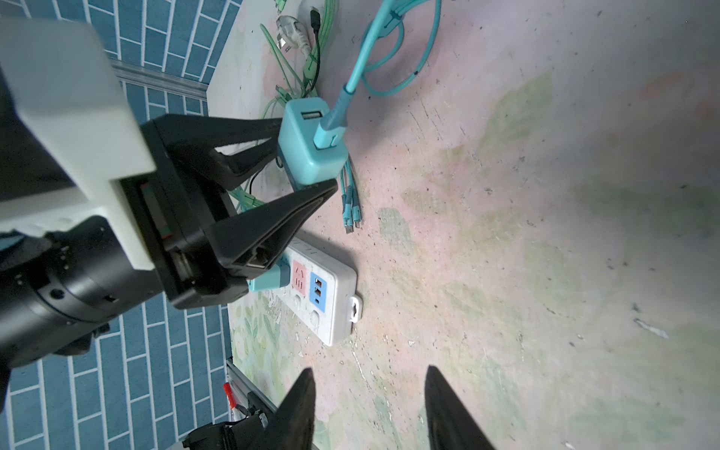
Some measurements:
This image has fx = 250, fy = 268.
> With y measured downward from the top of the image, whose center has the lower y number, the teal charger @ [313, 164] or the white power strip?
the teal charger
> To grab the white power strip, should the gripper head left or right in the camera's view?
left
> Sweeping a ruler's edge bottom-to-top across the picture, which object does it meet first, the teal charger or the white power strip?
the white power strip
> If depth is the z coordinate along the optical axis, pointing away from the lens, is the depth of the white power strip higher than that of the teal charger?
yes
